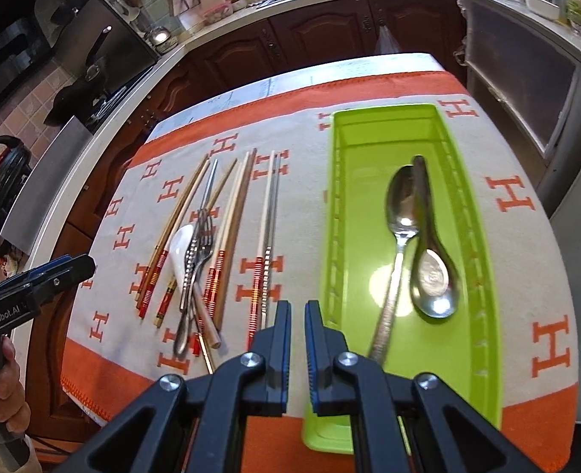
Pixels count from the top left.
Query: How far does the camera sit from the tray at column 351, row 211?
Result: 24.2 centimeters
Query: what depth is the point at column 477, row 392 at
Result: 11.9 centimeters
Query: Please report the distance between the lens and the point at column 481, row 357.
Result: 12.5 centimeters
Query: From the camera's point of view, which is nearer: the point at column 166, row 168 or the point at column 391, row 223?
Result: the point at column 391, row 223
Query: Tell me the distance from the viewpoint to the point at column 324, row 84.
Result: 38.2 centimeters
